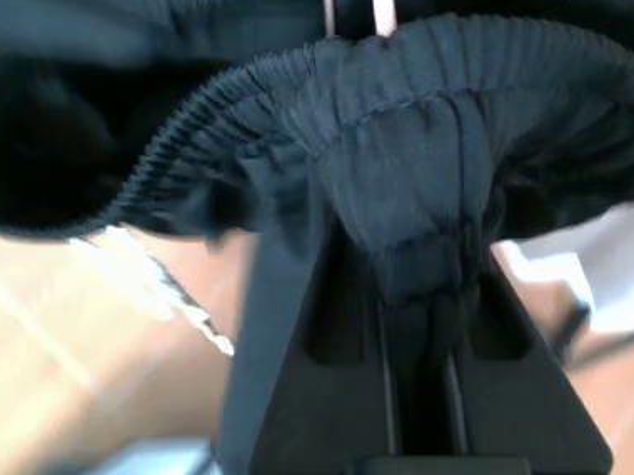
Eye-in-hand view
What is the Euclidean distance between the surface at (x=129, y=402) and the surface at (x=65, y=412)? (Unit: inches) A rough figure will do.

I'd say 5 inches.

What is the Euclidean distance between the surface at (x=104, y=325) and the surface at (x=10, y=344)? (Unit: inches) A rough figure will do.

I'd say 7 inches.

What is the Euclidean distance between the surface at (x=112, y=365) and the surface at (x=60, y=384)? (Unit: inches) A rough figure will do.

I'd say 4 inches.

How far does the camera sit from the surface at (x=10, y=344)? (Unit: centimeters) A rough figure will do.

About 117 centimeters from the camera.

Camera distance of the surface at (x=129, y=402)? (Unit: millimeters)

Estimated at 1114 millimeters.

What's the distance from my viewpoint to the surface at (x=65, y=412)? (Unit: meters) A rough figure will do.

The camera is 1.11 meters from the surface at (x=65, y=412).

